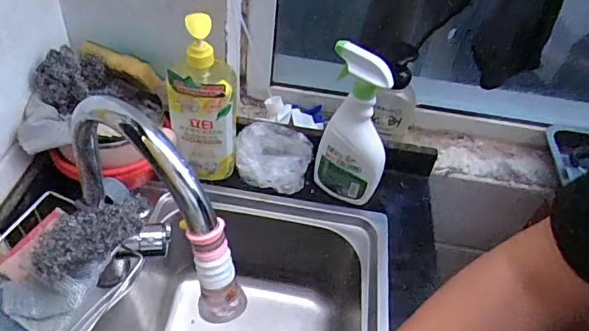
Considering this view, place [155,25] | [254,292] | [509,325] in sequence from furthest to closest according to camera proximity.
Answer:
[254,292] → [155,25] → [509,325]

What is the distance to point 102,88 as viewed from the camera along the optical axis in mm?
686

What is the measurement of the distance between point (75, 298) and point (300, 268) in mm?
431

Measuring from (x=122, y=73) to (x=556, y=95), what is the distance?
2.799ft

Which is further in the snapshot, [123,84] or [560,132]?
[560,132]

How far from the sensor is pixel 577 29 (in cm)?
99.1

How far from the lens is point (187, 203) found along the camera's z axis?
1.204 ft

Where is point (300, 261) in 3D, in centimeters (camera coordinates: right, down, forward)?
(0.9, 15.9, 80.2)

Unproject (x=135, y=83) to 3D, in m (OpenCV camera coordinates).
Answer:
(-0.235, -0.121, 0.702)

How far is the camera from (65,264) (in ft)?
1.440

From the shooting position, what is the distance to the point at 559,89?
1018 millimetres

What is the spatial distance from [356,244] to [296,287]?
14.6 centimetres

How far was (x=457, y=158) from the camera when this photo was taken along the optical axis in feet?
2.856

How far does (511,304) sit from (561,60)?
0.792 metres

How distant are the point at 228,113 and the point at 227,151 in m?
0.078

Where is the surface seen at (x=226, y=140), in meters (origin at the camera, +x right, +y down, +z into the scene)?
(-0.101, -0.038, 0.713)

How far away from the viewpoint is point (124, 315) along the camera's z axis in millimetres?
766

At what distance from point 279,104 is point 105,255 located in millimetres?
483

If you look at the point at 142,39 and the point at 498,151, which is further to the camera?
the point at 498,151

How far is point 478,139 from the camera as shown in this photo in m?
0.900

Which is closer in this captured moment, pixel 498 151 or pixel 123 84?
pixel 123 84

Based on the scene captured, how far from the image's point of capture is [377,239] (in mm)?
730

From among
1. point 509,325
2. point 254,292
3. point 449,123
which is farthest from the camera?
point 449,123
